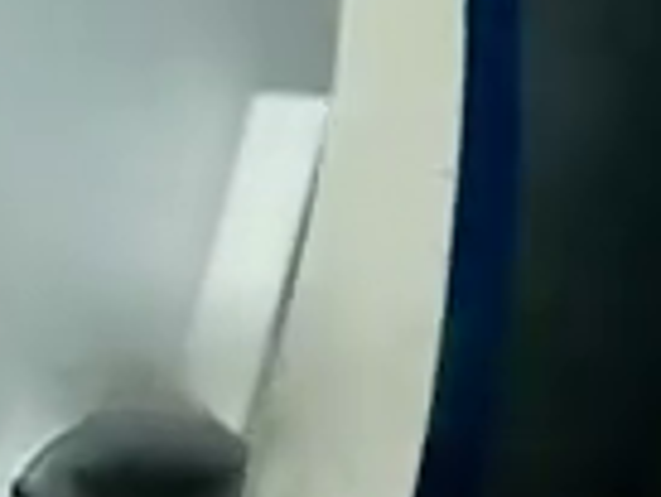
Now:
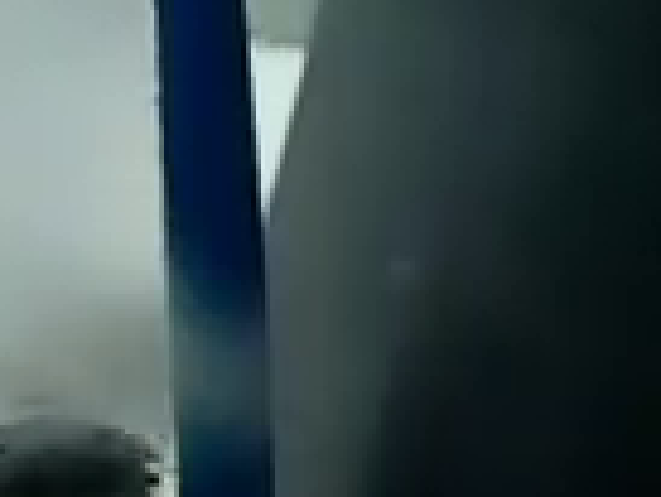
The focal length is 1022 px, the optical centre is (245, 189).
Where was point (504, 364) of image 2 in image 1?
[539, 358]
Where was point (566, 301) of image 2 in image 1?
[598, 294]
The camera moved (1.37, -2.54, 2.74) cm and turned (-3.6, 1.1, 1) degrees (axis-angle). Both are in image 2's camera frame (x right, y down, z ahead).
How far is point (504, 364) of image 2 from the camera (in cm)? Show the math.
Same point in image 1: (539, 358)
Lens distortion: too large to triangulate
Depth ≈ 38.1 cm
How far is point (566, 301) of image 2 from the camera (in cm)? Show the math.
Same point in image 1: (598, 294)
Lens distortion: too large to triangulate
Depth ≈ 35.1 cm
